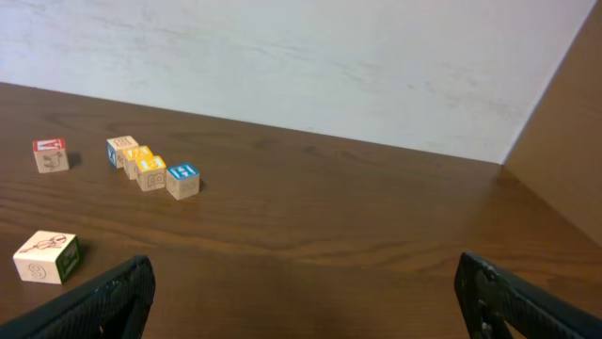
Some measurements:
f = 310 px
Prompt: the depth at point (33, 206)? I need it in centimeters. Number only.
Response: 31.7

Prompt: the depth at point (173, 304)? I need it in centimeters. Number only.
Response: 25.8

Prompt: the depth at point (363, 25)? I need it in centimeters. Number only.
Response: 53.8

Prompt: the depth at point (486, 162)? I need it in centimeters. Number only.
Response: 68.9

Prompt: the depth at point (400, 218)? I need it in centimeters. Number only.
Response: 43.1

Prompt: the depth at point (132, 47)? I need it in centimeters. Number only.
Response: 53.2

